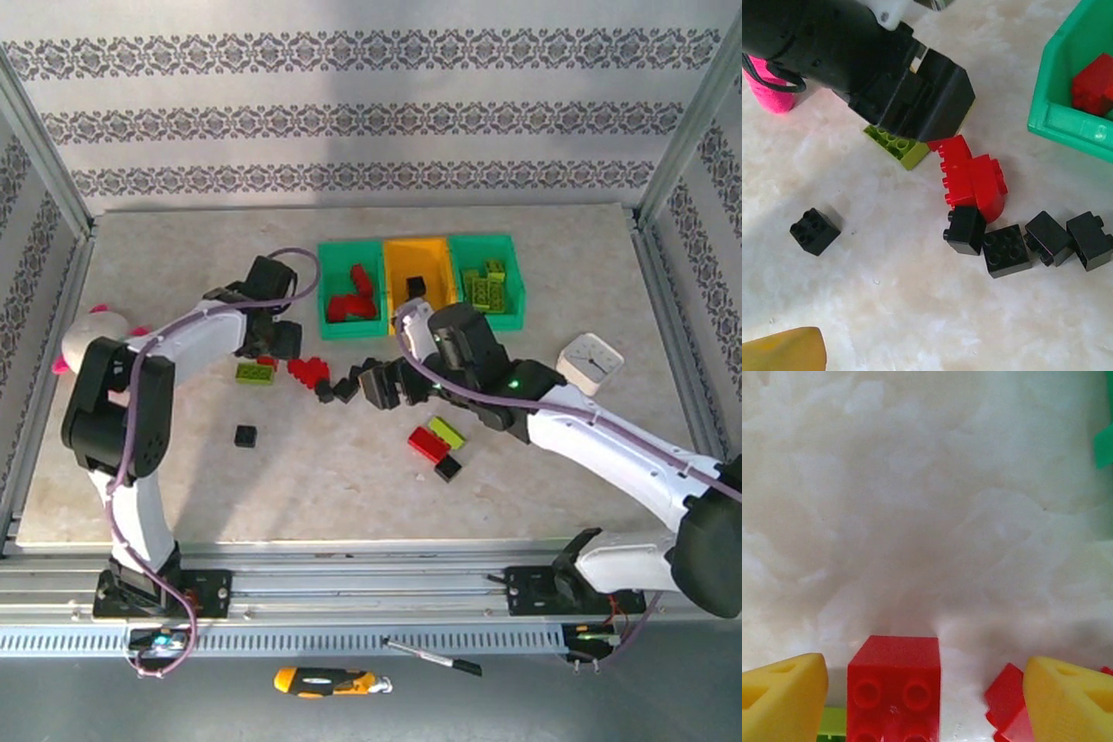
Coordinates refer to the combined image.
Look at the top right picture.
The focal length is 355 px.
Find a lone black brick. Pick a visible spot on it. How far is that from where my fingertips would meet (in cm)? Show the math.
Where the fingertips would meet: pixel (979, 344), depth ~ 9.3 cm
Lone black brick: pixel (814, 230), depth ~ 32.3 cm
Forward = object depth - fingertip depth = 32.3 - 9.3 = 23.0 cm
Right of the fingertips ~ -14.9 cm
Down from the fingertips ~ -1.8 cm
Distance = sqrt(forward**2 + right**2 + down**2) = sqrt(23.0**2 + (-14.9)**2 + (-1.8)**2) = 27.5 cm
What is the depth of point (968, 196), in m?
0.28
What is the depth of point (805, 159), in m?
0.39
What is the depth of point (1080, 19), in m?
0.27
